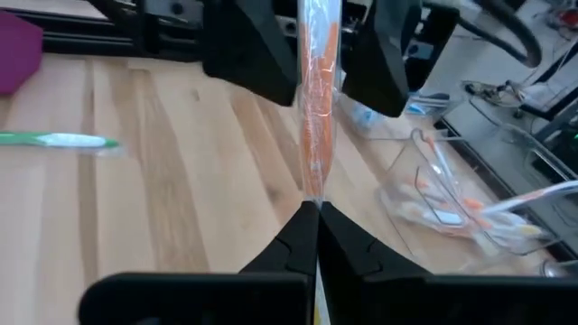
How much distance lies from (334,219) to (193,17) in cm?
12.8

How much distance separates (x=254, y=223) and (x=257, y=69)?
23.4 cm

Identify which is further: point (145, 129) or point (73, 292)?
point (145, 129)

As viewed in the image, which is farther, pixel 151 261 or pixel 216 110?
pixel 216 110

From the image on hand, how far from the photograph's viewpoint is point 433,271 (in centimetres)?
35.6

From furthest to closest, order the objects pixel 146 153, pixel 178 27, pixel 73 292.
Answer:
pixel 146 153 → pixel 73 292 → pixel 178 27

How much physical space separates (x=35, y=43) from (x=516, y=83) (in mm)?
4522

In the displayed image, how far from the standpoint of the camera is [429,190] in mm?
414

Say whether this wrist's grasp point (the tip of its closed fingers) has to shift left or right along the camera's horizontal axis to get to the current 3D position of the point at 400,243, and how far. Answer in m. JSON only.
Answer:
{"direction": "right", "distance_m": 0.131}

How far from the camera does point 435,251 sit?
37.8cm

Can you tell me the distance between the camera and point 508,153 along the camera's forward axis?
0.53 meters

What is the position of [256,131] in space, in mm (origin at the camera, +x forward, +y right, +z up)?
(428, -47, 47)

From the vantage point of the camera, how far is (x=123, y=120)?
14.47 inches

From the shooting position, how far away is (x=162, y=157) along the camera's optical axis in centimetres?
34.9

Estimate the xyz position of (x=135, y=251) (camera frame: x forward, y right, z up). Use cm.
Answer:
(27.1, -14.3, -8.2)

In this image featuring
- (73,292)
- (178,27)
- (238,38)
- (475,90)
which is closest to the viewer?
(238,38)

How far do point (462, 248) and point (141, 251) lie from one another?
0.40 metres

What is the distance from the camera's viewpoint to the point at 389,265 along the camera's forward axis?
0.06 metres

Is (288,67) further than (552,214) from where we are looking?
No

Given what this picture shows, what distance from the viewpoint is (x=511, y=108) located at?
3.18m

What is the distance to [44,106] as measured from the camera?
1.137ft

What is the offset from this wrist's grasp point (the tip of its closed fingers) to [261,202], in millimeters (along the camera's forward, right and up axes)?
(239, -44, -28)

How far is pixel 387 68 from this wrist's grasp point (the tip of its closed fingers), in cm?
6.6

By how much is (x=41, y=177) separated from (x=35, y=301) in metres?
0.12

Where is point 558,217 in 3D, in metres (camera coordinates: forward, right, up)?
(0.451, 0.418, -0.083)

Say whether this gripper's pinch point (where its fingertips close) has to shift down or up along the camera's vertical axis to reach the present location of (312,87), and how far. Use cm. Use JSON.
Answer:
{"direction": "up", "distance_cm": 4.7}
